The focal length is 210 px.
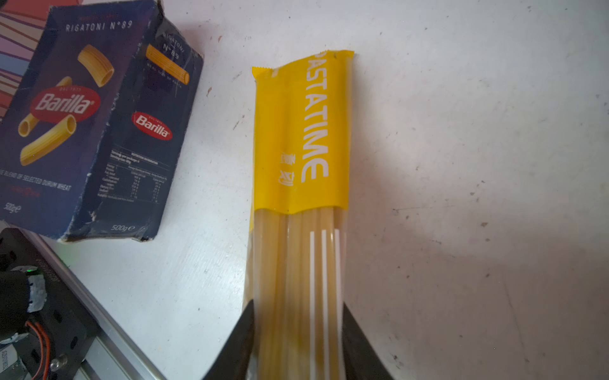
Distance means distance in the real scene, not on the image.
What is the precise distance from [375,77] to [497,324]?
18.7cm

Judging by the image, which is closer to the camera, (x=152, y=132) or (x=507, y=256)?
(x=507, y=256)

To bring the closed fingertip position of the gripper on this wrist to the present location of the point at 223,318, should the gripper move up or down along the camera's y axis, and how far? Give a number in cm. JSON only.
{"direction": "down", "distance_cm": 5.0}

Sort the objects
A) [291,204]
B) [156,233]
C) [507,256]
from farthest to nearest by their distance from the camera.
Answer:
[156,233]
[507,256]
[291,204]

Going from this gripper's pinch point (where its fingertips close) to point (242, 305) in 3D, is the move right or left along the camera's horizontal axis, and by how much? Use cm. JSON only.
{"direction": "left", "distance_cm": 3.9}

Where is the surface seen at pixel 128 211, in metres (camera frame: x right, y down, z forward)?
(-0.138, 0.017, 0.180)

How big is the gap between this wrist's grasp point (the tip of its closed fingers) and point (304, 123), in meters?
0.104

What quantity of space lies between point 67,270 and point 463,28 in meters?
0.446

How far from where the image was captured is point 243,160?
0.203 metres

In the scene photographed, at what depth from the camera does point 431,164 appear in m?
0.160

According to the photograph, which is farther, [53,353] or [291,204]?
[53,353]

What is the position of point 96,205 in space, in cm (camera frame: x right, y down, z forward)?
(-14.5, 1.1, 15.8)

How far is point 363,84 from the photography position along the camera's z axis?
0.186m

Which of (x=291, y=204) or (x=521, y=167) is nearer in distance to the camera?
(x=291, y=204)

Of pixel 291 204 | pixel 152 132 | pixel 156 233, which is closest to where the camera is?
pixel 291 204

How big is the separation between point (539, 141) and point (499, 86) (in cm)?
4.6

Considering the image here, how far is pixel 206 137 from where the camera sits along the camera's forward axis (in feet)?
0.724

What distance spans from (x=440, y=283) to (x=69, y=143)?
29.5cm

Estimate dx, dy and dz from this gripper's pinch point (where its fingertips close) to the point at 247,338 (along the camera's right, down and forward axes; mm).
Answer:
(-14, -4, -23)

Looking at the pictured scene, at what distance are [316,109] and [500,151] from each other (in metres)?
0.133

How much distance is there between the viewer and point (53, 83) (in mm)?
197

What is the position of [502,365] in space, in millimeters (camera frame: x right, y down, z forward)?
(126, 99, 127)

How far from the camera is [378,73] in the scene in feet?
0.606

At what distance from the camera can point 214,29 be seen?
0.250 m

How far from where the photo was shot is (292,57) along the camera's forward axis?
0.212m

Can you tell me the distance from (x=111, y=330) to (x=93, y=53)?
0.245 meters

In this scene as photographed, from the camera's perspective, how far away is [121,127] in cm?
17.0
